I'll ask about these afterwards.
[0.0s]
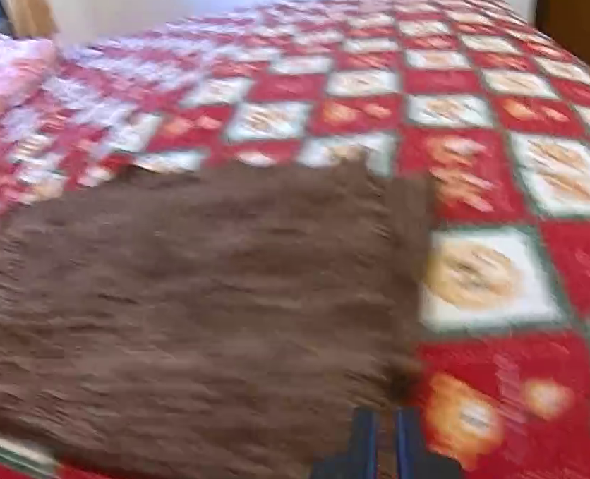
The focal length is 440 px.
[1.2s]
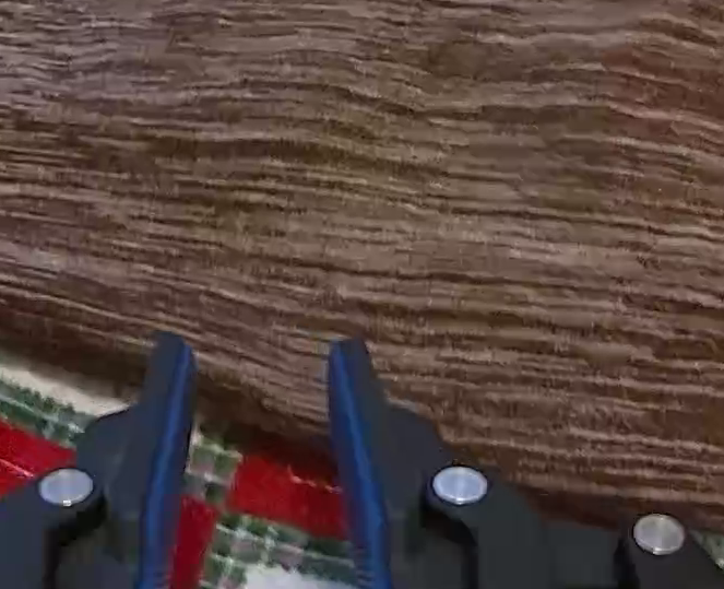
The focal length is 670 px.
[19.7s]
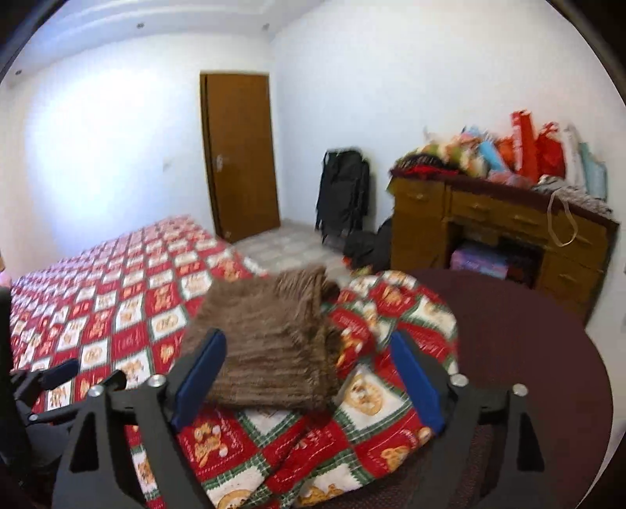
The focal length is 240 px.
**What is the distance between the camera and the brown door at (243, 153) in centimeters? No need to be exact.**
243cm

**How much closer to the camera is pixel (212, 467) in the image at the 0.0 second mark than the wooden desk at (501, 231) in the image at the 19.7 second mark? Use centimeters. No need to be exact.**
57cm

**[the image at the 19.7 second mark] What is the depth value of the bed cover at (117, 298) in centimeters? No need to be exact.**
52cm

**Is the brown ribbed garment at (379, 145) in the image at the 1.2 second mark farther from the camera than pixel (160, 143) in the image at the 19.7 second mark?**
Nope

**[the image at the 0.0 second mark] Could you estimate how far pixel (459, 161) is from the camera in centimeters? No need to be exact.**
34cm

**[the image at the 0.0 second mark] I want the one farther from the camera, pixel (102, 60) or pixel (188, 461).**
Pixel (102, 60)

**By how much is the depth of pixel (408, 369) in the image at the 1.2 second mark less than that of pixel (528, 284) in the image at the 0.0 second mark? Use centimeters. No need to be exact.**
5cm

